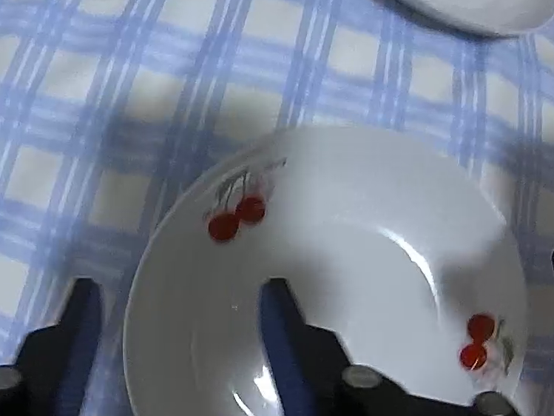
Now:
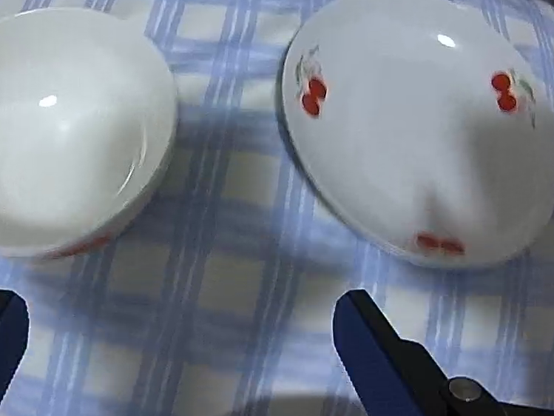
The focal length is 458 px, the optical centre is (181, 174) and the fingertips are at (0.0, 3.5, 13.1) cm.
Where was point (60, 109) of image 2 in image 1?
out of view
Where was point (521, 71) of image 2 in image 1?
out of view
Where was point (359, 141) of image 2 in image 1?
out of view
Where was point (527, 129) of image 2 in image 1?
out of view
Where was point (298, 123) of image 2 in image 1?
out of view
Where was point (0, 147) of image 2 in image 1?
out of view
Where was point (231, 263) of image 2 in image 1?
[273, 5]
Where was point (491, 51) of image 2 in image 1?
out of view
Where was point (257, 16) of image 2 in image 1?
out of view
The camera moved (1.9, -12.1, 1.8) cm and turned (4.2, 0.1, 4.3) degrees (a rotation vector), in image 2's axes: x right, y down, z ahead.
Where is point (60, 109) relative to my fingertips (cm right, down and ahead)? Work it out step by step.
Same point in image 1: out of view, so can't triangulate
Depth ≈ 25.0 cm
Right of the camera ≈ -6.8 cm
Down from the camera ≈ -3.7 cm
Offset = (right, down, depth) - fingertips = (-6.8, -3.7, 25.0) - (0.0, 3.5, 13.1) = (-6.8, -7.2, 11.9) cm
Would the fingertips close on that exact spot? no
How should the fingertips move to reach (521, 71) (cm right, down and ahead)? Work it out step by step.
Same point in image 1: out of view, so can't triangulate
Depth ≈ 23.2 cm
Right of the camera ≈ 22.1 cm
Down from the camera ≈ -6.7 cm
Offset = (right, down, depth) - fingertips = (22.1, -6.7, 23.2) - (0.0, 3.5, 13.1) = (22.1, -10.2, 10.1) cm
Would the fingertips close on that exact spot? no
